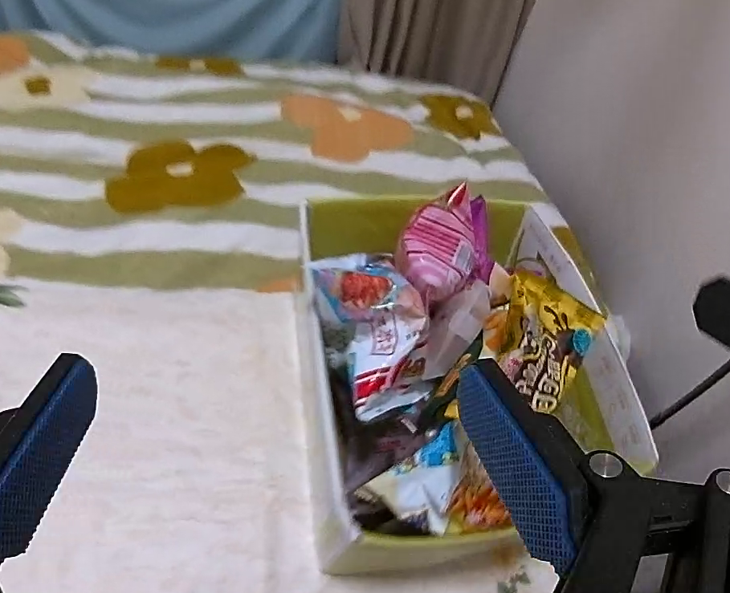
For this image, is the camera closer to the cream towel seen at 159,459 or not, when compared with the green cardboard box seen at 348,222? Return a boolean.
True
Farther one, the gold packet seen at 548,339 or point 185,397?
Point 185,397.
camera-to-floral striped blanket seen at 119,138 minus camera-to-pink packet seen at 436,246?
19.7 in.
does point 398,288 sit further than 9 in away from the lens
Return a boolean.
True
